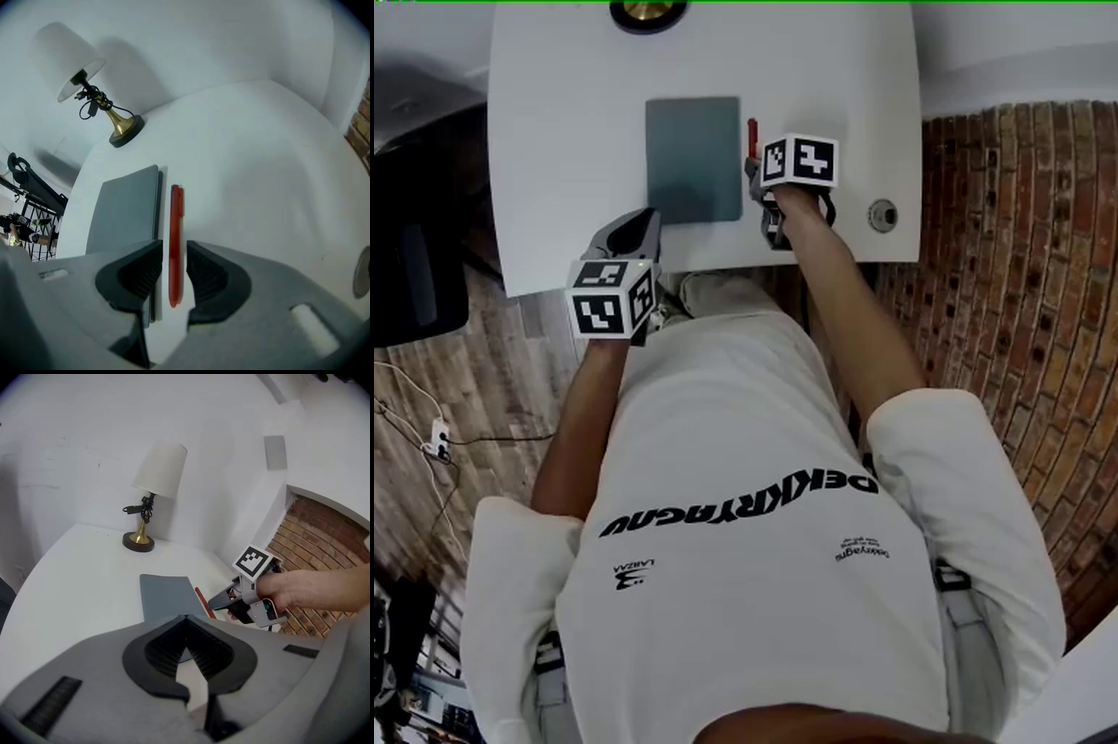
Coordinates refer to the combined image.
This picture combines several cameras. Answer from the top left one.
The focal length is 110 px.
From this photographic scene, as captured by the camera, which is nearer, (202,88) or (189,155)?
(189,155)

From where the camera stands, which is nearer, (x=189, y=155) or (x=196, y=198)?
(x=196, y=198)

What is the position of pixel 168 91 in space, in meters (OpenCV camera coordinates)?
(-0.047, -0.314, 0.297)

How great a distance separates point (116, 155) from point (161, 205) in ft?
0.78

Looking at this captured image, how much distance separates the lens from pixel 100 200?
18.9 cm

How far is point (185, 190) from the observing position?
0.15m

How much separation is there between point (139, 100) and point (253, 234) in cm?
47.1

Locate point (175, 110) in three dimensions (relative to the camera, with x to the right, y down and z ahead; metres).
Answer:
(-0.024, -0.217, 0.279)

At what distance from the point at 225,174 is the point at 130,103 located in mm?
413

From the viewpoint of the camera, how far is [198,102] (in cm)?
25.9

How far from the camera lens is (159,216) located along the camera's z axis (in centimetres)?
14.3

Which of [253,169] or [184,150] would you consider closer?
[253,169]

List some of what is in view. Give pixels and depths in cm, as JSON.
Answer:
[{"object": "notebook", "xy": [125, 209], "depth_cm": 15.8}, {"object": "pen", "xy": [176, 231], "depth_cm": 12.5}]

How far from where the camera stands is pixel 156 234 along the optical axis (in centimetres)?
12.9

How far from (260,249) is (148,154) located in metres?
0.24

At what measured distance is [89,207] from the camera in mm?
216

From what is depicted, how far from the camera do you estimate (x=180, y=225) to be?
0.429 ft

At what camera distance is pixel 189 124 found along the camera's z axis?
0.731 ft
